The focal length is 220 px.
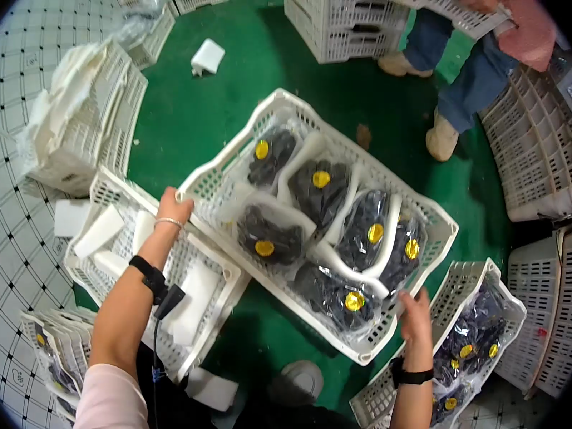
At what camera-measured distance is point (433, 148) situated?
529mm

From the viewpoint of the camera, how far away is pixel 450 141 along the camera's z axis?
0.509 m

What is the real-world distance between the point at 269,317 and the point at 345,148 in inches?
17.35

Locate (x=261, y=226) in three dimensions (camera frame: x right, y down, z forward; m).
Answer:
(-0.050, 0.024, 0.446)

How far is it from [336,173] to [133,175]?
0.639m

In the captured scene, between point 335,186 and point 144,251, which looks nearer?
point 144,251

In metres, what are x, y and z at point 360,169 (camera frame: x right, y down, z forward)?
(0.162, -0.097, 0.451)

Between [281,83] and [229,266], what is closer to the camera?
[229,266]

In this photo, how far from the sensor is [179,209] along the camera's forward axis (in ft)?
1.204

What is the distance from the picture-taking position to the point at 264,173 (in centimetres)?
47.3

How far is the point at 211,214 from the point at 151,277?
247 millimetres

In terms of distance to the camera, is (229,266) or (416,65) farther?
(416,65)

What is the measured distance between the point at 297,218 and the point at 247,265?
14.3 cm

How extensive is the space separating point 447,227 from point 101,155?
0.938 metres

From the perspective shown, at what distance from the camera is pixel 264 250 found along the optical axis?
1.427 feet

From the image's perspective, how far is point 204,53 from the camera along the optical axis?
0.603 meters

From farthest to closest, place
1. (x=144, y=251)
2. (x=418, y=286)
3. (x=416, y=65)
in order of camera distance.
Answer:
1. (x=416, y=65)
2. (x=418, y=286)
3. (x=144, y=251)

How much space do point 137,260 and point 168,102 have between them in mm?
674

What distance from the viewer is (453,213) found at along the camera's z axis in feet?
1.723

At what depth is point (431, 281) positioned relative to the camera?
503mm

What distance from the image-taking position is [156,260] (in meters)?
0.298

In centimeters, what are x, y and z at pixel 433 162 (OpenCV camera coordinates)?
(45.4, -15.6, 55.2)

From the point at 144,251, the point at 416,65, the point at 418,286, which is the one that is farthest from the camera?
the point at 416,65
